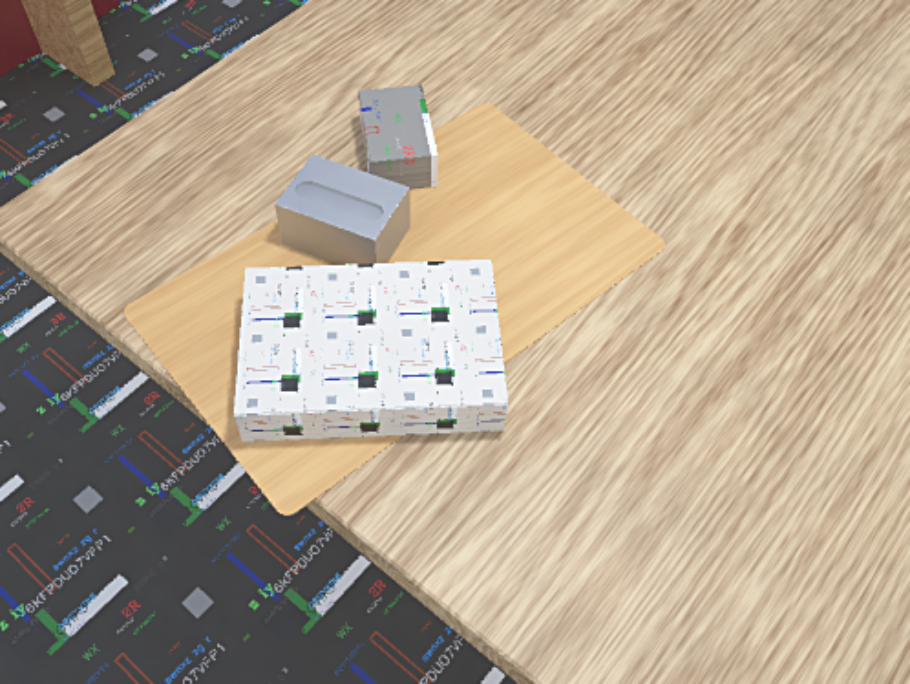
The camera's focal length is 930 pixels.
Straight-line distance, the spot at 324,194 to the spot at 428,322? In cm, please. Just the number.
14
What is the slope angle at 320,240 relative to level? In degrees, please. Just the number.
90
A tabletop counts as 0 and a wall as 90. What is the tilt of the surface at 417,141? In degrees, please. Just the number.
0
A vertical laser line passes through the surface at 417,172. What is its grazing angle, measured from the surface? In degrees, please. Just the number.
0
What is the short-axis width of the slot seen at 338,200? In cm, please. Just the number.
2
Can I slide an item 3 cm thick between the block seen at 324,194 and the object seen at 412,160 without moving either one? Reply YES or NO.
NO
